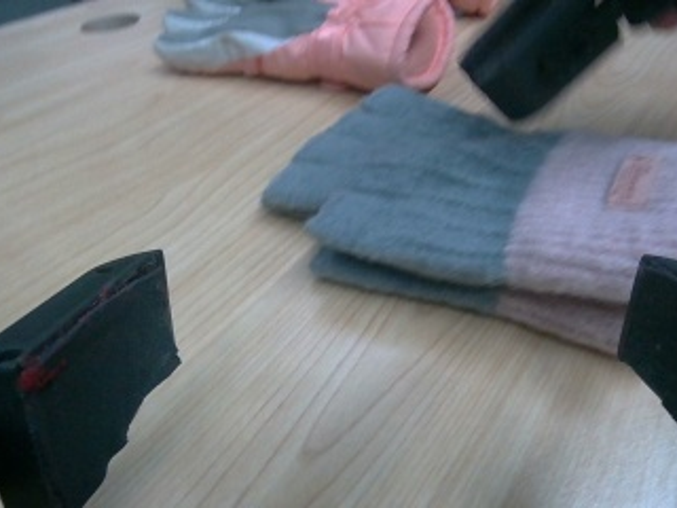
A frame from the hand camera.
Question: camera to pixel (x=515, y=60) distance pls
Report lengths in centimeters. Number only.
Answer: 14.1

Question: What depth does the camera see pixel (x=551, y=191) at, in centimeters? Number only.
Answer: 14.7

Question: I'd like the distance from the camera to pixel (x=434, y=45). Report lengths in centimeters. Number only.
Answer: 27.1

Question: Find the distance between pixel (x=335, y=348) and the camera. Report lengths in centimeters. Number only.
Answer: 14.6

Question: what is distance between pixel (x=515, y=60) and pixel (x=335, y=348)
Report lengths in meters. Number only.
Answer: 0.107

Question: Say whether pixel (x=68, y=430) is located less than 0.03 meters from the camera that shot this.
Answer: no

